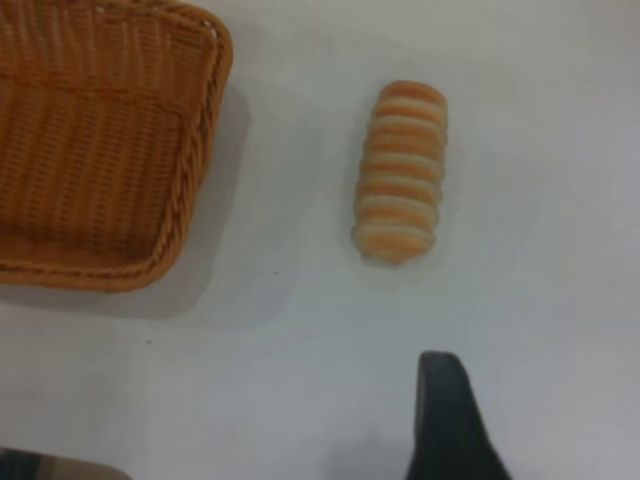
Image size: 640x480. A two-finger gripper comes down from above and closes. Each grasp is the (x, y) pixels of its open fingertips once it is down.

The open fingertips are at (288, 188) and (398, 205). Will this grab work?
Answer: No

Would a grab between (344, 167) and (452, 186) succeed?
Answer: Yes

